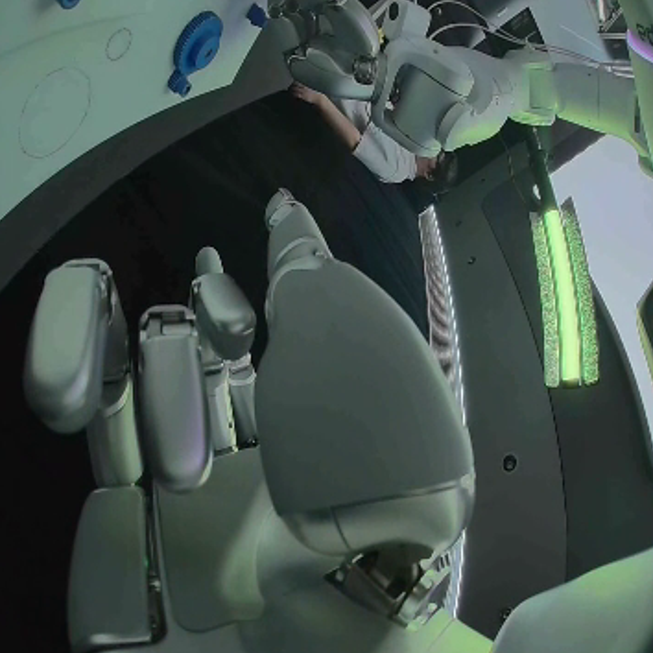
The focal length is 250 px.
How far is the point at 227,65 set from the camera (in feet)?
0.833

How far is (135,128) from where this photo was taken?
0.192 m

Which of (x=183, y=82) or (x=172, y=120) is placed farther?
(x=172, y=120)

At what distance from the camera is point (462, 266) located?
1834 millimetres

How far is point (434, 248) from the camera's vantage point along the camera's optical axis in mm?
2190

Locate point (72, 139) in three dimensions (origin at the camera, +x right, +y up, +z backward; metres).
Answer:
(-0.201, 0.121, -0.106)

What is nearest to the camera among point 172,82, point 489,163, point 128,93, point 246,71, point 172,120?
point 128,93

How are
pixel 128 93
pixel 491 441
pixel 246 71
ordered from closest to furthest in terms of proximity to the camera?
pixel 128 93 → pixel 246 71 → pixel 491 441

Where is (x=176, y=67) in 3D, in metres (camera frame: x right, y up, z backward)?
(-0.139, 0.206, -0.158)

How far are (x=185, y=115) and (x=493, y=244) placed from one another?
2078mm

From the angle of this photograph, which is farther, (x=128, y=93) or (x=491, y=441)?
(x=491, y=441)

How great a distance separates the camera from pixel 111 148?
0.174m

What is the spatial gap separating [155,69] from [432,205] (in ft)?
9.501

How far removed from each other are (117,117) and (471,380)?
165.2 centimetres

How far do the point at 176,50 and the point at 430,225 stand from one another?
8.652ft

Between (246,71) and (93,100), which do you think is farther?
(246,71)

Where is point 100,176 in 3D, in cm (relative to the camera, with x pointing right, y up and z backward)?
(-25.5, 13.7, -18.3)

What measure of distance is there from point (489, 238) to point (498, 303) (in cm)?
54.5

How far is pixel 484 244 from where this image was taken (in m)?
1.758

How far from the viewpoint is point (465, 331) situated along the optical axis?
60.65 inches

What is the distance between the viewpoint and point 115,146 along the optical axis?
0.178 meters

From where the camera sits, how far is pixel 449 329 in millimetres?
1639

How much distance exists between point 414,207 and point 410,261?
104.1 cm
